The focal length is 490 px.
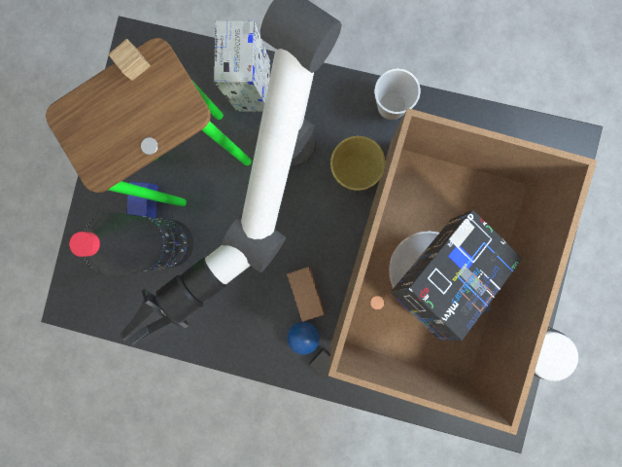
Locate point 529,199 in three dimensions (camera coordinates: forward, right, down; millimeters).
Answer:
(830, 372, -57)

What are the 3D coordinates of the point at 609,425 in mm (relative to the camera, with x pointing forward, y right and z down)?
(1601, 982, 631)

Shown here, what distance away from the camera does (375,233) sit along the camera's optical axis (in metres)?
0.66

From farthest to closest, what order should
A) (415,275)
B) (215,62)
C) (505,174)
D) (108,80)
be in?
(505,174) > (215,62) > (415,275) > (108,80)

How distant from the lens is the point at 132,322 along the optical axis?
698mm

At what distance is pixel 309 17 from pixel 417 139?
1.059 ft

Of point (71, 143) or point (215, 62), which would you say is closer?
point (71, 143)

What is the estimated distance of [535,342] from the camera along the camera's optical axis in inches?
25.53

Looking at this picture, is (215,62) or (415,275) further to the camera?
(215,62)

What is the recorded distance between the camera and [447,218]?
2.858ft

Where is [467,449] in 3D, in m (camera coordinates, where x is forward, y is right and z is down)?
(1.627, 0.524, 0.723)

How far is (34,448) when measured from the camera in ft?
5.64

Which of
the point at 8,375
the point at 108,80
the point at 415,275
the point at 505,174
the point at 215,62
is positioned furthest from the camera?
the point at 8,375

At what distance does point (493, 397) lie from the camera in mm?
736

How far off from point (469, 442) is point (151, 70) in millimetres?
1549

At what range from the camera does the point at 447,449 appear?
1631mm

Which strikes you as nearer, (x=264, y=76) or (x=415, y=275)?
(x=415, y=275)

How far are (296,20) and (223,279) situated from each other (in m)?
0.35

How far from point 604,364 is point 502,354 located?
1119mm

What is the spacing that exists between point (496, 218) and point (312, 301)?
358mm

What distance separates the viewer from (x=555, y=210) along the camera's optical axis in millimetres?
711

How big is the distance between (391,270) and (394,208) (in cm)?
11.4

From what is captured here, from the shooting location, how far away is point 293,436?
1.66 meters
